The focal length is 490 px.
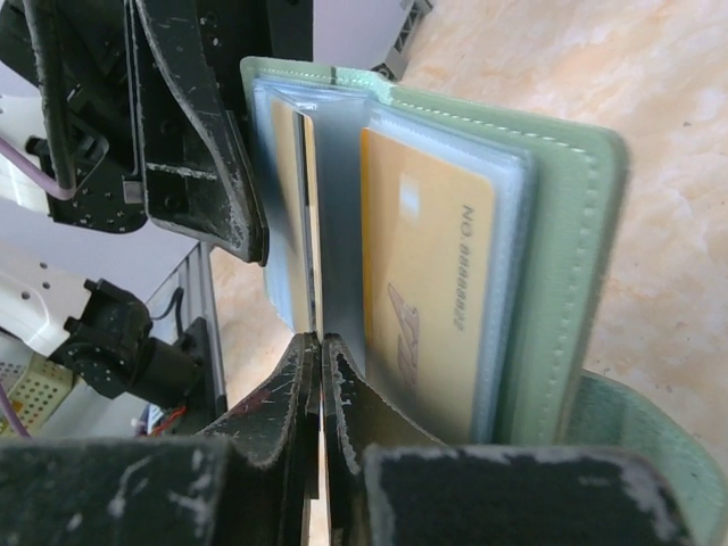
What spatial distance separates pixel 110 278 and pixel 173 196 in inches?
25.25

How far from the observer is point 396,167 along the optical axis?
0.11 metres

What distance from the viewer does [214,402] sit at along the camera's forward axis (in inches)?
18.91

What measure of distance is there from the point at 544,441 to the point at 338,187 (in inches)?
2.99

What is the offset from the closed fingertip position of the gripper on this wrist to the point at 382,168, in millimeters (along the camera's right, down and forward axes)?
(17, -46, -34)

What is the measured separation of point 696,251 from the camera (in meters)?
0.25

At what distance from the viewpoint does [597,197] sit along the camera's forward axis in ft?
0.22

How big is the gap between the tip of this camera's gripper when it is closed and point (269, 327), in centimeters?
35.8

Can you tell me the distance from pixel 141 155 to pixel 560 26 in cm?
38.0

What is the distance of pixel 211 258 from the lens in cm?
71.3

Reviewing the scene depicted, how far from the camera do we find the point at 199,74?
6.90 inches

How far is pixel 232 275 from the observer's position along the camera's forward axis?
62.5 cm

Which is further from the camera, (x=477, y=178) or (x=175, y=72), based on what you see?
(x=175, y=72)

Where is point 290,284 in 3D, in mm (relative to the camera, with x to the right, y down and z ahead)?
(-25, 4, 167)

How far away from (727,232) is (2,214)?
0.80m

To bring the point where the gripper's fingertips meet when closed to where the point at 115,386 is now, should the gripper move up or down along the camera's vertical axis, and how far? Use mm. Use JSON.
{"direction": "down", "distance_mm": 85}

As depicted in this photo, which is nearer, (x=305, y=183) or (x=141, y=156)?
(x=305, y=183)

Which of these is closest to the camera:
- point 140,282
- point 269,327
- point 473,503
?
point 473,503

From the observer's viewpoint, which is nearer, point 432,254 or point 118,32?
point 432,254

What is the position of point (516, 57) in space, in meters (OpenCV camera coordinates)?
(0.136, -0.193, 0.447)

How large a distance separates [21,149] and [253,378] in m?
0.27

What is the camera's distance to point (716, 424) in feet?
0.68

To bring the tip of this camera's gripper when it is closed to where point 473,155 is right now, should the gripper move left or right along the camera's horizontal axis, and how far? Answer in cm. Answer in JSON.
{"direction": "right", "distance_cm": 3.1}

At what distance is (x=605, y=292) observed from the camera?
0.27m

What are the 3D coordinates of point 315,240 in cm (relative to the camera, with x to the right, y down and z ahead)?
(-1.3, -0.9, 13.2)

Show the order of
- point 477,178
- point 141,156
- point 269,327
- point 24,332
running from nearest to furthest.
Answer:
1. point 477,178
2. point 141,156
3. point 24,332
4. point 269,327

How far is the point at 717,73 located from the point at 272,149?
0.28 meters
